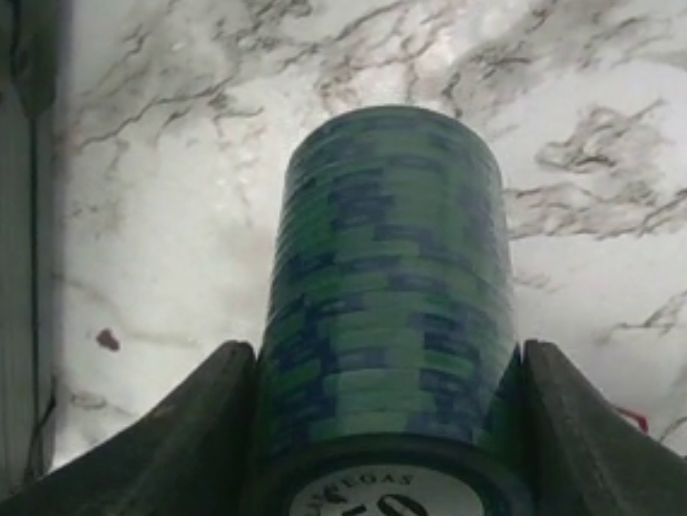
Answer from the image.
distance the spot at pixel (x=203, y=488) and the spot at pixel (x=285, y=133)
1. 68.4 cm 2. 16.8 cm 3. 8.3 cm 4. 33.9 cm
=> 2.
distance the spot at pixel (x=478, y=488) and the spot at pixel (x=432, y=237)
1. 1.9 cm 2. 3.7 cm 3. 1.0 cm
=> 2.
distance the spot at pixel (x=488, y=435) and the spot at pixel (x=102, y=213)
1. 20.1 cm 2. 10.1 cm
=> 1.
